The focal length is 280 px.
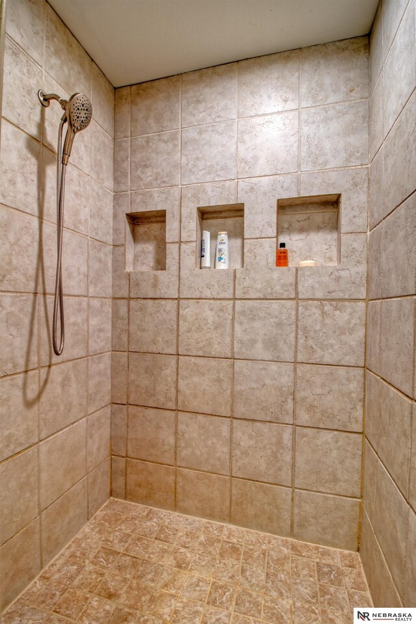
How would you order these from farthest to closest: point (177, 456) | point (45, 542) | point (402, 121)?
point (177, 456) → point (45, 542) → point (402, 121)

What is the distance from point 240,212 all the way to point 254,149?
0.87 ft

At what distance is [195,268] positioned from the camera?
1283 millimetres

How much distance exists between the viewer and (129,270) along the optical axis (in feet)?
4.63

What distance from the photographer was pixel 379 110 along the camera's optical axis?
996 mm

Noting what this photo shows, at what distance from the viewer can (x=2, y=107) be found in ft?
2.76

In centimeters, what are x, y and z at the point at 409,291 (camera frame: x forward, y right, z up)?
(74, 54, 6)

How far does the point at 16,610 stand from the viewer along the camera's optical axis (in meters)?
0.88

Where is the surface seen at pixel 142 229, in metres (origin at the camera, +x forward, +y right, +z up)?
(1.46, -0.34, 0.43)

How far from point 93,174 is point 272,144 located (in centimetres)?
80

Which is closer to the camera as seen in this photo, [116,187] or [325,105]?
[325,105]

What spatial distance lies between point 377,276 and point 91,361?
121 centimetres

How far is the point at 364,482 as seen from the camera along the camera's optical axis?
3.54 feet

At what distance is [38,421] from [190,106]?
1458mm

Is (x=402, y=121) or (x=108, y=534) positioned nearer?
(x=402, y=121)

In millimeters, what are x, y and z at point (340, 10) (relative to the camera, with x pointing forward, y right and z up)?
(1005, 477, 1085)

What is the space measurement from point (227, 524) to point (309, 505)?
38cm

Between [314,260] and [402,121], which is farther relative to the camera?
[314,260]

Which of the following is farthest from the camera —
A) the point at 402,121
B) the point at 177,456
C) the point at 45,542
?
the point at 177,456

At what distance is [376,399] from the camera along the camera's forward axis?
0.98m

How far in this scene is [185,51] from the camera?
1.18 m

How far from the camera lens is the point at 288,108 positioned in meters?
1.17

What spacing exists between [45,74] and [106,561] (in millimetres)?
1805
